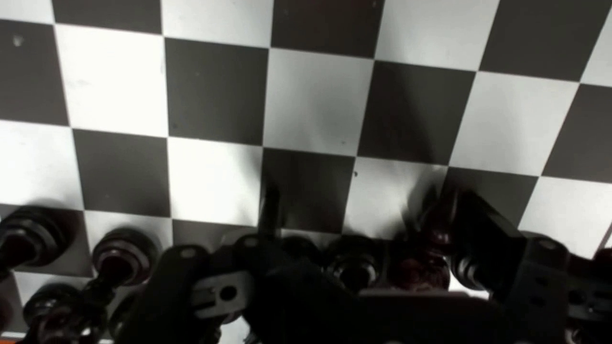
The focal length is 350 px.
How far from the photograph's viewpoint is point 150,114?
142mm

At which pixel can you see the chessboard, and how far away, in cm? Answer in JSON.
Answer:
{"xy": [214, 91], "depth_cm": 13.7}

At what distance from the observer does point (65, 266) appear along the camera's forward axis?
0.174m

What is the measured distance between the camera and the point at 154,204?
159 millimetres

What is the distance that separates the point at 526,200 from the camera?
0.156 metres

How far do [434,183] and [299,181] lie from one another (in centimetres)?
5.9

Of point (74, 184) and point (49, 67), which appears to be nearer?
point (49, 67)

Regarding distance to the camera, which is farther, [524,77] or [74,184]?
[74,184]

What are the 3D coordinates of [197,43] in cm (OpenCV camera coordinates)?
(-4.1, -4.8, 13.0)

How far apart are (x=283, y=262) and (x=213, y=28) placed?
0.087m

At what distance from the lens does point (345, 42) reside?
0.130 m

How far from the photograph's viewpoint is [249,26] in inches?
5.03

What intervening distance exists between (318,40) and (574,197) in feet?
0.431

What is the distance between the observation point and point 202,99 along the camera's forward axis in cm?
13.9

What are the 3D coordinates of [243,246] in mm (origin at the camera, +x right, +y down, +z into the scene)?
(-20, 24, 112)

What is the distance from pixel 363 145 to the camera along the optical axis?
14.6 cm

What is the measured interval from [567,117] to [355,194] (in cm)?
9.0
